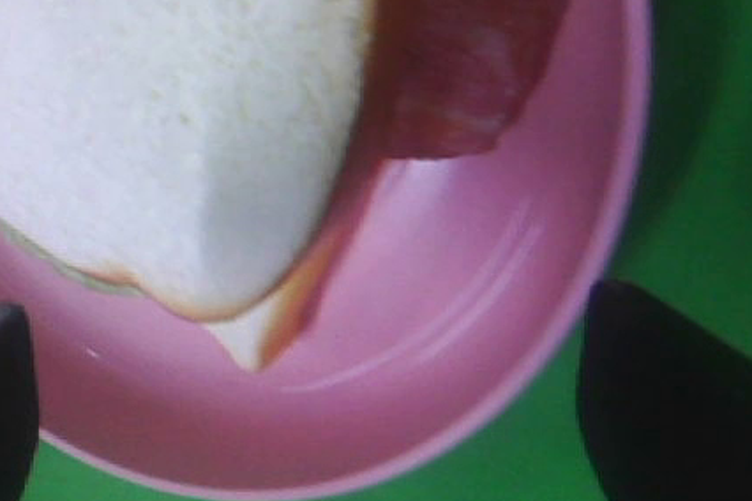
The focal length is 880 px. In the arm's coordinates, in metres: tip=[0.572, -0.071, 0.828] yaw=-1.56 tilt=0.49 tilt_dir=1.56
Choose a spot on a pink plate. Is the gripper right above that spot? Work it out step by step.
Pink plate: at (456, 293)
Where the gripper would land: (459, 167)
Error right in the picture ≈ 0.004 m
Error up in the picture ≈ -0.025 m
Picture right, in the arm's axes = (cos(yaw), sin(yaw)) = (cos(-1.56), sin(-1.56)) = (0.011, -1.000)
Picture up, in the arm's axes = (-sin(yaw), cos(yaw)) = (1.000, 0.011)
Move = error right × picture right + error up × picture up = 0.004 × (0.011, -1.000) + (-0.025) × (1.000, 0.011) = (-0.025, -0.004) m
Target = tip + move = (0.572, -0.071) + (-0.025, -0.004) = (0.547, -0.075) m
Length of the move = √((-0.025)² + (-0.004)²) = 0.025 m
Lined up (within 0.02 m)? 0.025 ≥ 0.02, so no
